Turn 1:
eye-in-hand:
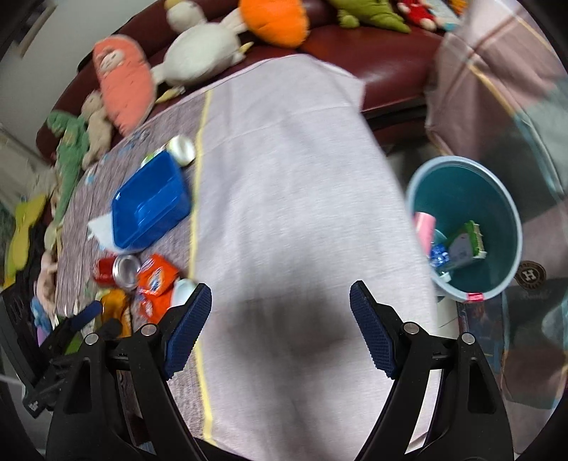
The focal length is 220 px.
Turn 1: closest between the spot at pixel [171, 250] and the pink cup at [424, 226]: the spot at pixel [171, 250]
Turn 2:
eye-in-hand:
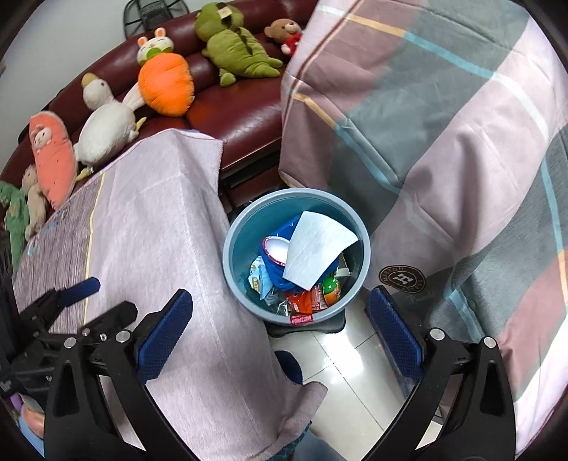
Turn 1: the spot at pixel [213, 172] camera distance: 313 mm
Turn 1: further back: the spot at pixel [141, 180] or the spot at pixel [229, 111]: the spot at pixel [229, 111]
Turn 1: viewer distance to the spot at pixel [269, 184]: 270 mm
